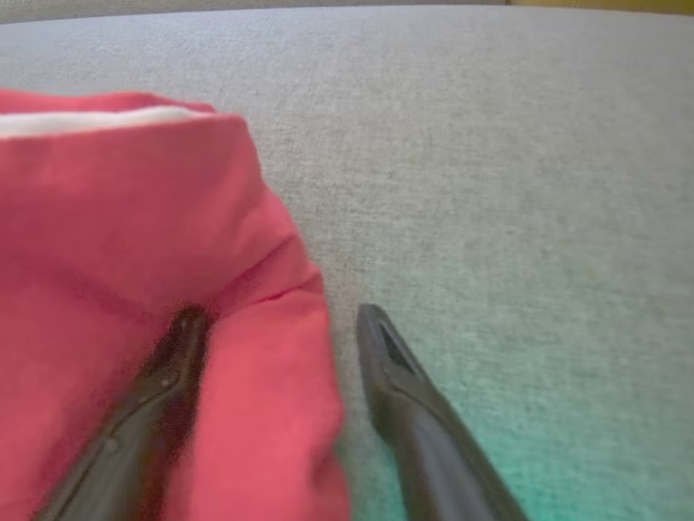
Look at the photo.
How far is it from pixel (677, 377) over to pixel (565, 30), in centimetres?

That's roughly 17.7 centimetres.

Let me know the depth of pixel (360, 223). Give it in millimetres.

125 millimetres.

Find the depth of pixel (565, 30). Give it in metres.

Depth: 0.217 metres.

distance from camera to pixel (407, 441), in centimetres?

7.4 centimetres from the camera.

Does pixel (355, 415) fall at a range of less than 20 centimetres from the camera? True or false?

True

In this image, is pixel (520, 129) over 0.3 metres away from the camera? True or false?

False

